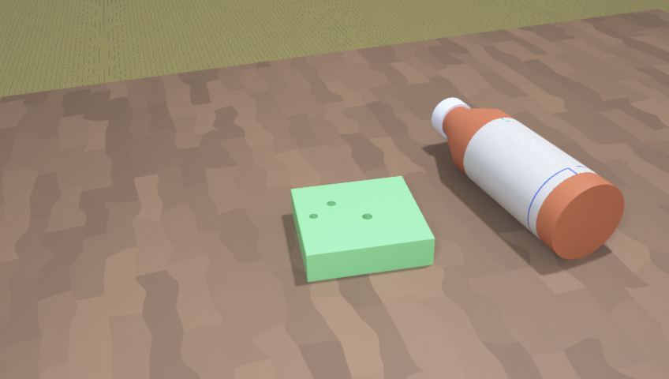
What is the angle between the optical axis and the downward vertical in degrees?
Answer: ~58 deg
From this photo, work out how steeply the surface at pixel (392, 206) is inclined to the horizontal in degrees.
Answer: ~0 deg
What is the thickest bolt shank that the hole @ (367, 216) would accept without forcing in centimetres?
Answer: ~0.7 cm
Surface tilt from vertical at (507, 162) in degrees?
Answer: ~40 deg
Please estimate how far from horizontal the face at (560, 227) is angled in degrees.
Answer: ~90 deg
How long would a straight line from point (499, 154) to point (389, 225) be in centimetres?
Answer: ~9.0 cm
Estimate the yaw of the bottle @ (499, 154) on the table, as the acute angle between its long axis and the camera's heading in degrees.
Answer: ~21 deg
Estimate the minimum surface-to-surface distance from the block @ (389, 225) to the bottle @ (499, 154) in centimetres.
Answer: ~4.5 cm
